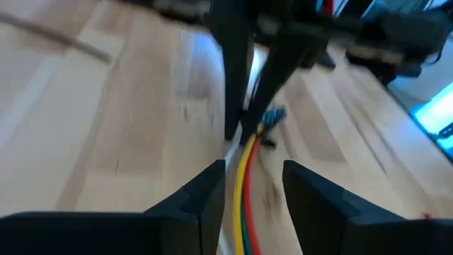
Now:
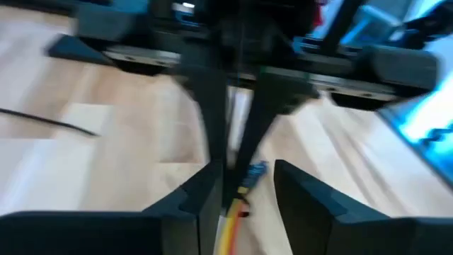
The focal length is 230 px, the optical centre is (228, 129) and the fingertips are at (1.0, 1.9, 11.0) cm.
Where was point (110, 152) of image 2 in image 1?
[126, 81]
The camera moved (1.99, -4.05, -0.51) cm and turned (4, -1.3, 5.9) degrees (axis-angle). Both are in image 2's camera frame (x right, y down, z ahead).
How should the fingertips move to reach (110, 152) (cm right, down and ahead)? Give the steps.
In image 1: (126, 81)
Lens distortion: small
Corrected for the turn = (126, 81) rotated by (-4, 1.3, -5.9) degrees = (130, 108)
Disparity in y = 108 - 152 = -44 px
Pixels from centre = 108 - 129 = -21 px
Depth = (focal length * move down - pixels from centre * move ahead) / disparity = (230 * (-4.05) - (-21) * (-0.51)) / (-44) = (-931.5 - 10.71) / (-44) = -942.21 / (-44) = 21.4 cm
Right of the camera = (x - centre x) * depth / focal length = (110 - 228) * 21.4 / 230 = -11.0 cm
Down from the camera = (y - centre y) * depth / focal length = (152 - 129) * 21.4 / 230 = 2.1 cm
Offset = (right, down, depth) - fingertips = (-11.0, 2.1, 21.4) - (1.0, 1.9, 11.0) = (-12.0, 0.2, 10.4) cm
Between the fingers? no
